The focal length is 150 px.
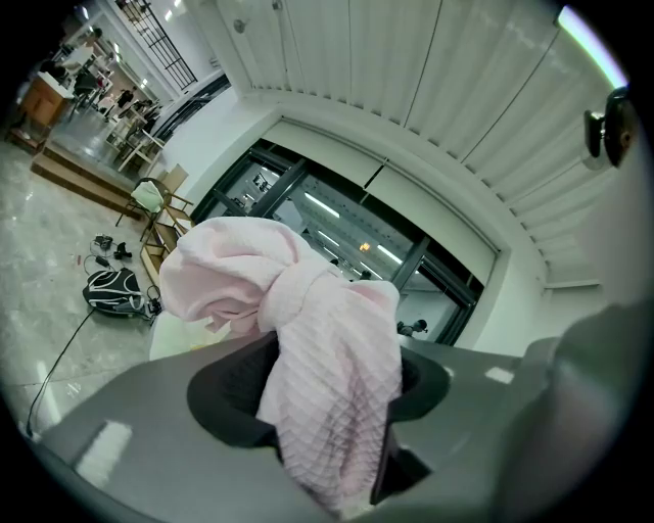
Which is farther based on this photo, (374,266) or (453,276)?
(374,266)

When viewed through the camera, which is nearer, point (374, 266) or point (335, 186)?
point (335, 186)

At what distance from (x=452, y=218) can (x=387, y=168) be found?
909mm

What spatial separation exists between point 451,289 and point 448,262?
0.968 feet

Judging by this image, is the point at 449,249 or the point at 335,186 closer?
the point at 449,249

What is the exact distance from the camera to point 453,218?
138.0 cm

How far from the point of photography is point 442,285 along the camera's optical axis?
54.57 inches

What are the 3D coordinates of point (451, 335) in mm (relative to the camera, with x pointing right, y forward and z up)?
(1366, 1308, -829)

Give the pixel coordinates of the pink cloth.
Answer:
(330, 337)

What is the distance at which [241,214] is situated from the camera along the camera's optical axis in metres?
1.65

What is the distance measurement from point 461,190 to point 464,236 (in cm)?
49.3

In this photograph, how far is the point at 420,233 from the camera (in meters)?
1.51

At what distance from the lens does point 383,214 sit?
1711mm

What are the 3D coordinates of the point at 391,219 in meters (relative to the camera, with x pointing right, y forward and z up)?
(0.770, 1.687, 0.476)

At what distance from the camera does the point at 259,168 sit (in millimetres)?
2006

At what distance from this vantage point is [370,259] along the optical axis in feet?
17.34

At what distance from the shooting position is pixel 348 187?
5.912ft

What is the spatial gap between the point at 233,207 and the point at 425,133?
2.33m
